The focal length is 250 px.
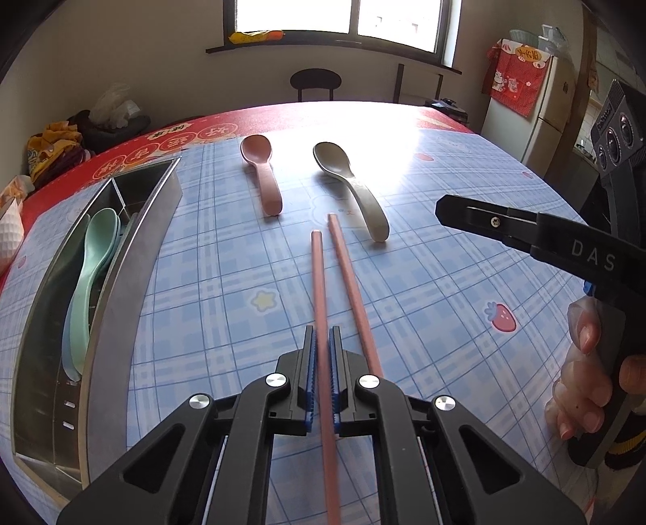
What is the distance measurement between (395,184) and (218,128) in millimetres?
328

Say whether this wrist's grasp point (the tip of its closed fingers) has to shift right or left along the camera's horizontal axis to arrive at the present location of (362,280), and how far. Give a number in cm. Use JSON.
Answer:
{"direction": "right", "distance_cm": 2.7}

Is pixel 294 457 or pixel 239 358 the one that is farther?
pixel 239 358

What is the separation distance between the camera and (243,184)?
0.231 metres

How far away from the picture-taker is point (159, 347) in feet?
0.393

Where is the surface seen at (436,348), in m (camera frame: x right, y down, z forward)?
(0.068, 0.047, 0.129)

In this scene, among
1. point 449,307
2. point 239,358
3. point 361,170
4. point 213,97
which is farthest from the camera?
point 213,97

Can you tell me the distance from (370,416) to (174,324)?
124 millimetres

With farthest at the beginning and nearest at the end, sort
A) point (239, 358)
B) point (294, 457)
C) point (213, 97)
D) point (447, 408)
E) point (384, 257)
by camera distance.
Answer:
point (213, 97) > point (384, 257) > point (239, 358) > point (294, 457) > point (447, 408)

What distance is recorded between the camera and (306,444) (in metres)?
0.095

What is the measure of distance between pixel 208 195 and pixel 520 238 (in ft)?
0.808

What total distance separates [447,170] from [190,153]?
14.11 inches

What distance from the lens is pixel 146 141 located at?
0.355 metres

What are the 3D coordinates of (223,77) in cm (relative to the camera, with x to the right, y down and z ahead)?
(-45.1, -88.8, 83.5)

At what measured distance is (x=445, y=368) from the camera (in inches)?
4.77

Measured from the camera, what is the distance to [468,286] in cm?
16.0

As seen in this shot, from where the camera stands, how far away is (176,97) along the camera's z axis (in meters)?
0.803

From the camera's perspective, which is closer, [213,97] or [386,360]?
[386,360]

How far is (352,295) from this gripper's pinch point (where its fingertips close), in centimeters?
3.2

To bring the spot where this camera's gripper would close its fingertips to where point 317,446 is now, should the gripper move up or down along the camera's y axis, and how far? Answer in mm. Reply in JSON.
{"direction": "down", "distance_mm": 49}

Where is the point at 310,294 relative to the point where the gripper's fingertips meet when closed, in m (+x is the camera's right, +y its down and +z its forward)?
(-0.006, -0.019, 0.021)

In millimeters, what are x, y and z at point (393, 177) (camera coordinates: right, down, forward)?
(80, -101, 254)

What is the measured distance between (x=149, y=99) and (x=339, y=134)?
1089 millimetres

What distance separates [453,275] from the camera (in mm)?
166

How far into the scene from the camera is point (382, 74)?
3.478ft

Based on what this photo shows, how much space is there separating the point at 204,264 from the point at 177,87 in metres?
1.181
